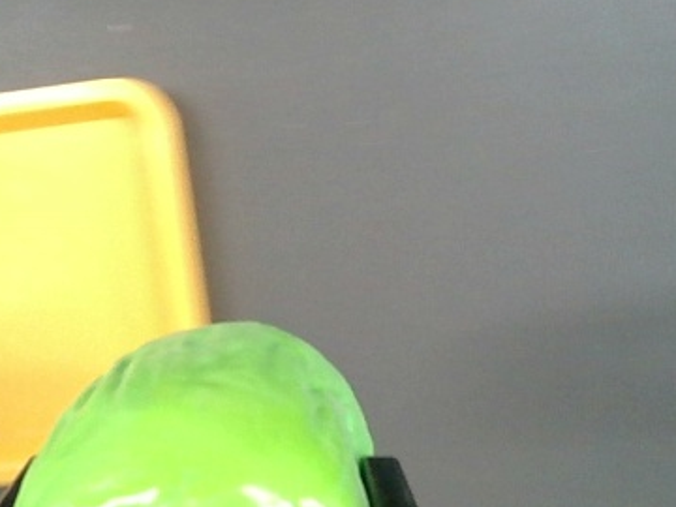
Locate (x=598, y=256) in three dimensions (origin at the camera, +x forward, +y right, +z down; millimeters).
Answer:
(524, 177, 2)

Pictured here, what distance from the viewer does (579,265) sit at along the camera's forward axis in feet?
1.718

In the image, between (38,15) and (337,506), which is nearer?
(337,506)

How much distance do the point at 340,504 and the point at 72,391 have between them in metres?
0.432

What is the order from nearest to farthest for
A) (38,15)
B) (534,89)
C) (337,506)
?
(337,506)
(38,15)
(534,89)

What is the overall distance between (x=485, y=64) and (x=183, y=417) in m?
0.431

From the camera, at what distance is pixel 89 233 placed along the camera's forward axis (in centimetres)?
48.0

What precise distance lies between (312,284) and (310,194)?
2.45 inches

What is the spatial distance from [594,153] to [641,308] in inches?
4.51

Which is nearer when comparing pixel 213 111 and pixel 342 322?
pixel 213 111

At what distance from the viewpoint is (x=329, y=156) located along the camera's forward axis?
493mm

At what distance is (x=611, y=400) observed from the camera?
541mm

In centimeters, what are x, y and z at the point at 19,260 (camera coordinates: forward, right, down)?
(47.8, -21.9, 0.5)

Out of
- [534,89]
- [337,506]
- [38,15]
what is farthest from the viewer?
[534,89]

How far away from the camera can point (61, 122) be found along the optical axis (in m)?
0.467

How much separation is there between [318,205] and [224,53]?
120 millimetres

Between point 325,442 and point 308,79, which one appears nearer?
point 325,442

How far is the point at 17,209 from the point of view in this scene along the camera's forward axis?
0.473 m

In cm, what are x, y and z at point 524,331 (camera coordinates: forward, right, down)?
(52.6, 12.8, 5.4)

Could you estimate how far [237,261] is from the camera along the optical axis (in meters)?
0.496

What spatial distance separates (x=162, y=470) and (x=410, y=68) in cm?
42.3

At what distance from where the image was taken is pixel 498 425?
534 millimetres

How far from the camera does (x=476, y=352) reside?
52.4cm
